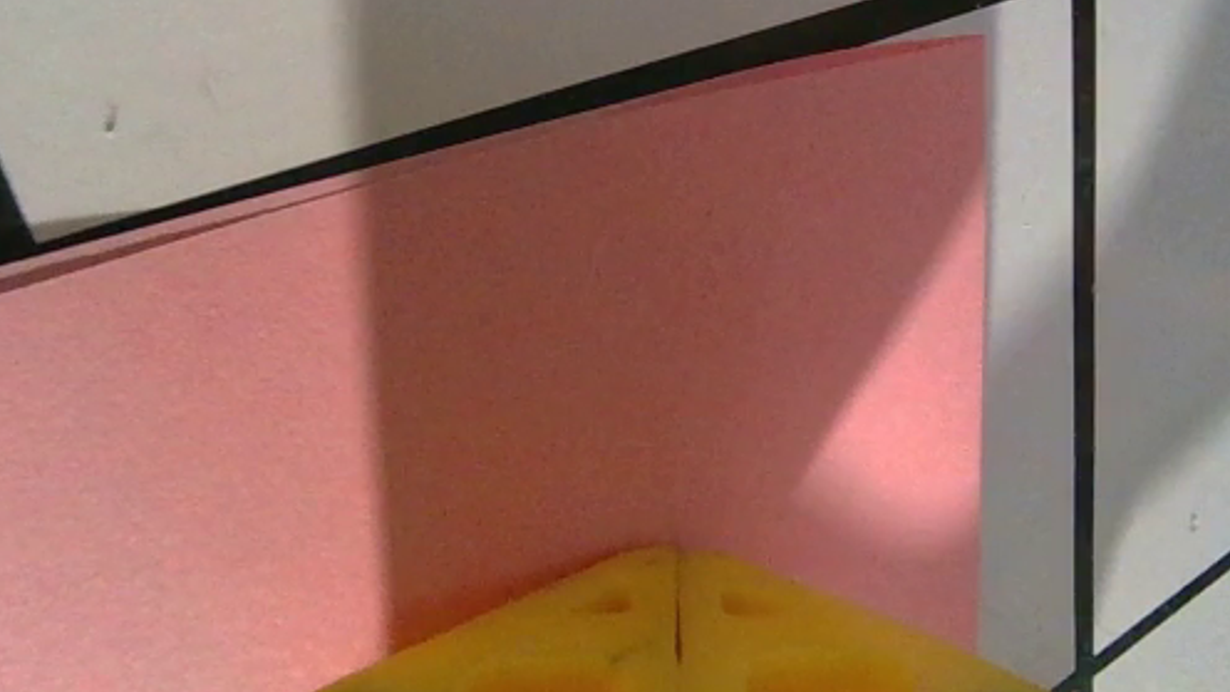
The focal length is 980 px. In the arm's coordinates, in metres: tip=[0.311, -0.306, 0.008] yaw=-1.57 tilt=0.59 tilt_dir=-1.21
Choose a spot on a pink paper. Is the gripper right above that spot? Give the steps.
Pink paper: pixel (194, 460)
Going straight down, the gripper lands at: (661, 597)
Offset right in the image ~ -0.038 m
Offset up in the image ~ 0.025 m
Image right, in the arm's axes = (cos(yaw), sin(yaw)) = (cos(-1.57), sin(-1.57)) = (0.001, -1.000)
Image up, in the arm's axes = (-sin(yaw), cos(yaw)) = (1.000, 0.001)
Move = offset right * image right + offset up * image up = -0.038 * (0.001, -1.000) + 0.025 * (1.000, 0.001) = (0.025, 0.038) m
Goal = tip + move = (0.311, -0.306) + (0.025, 0.038) = (0.336, -0.268) m
Distance to move = sqrt(0.025**2 + 0.038**2) = 0.045 m
Lined up (within 0.02 m)? 0.045 >= 0.02, so no
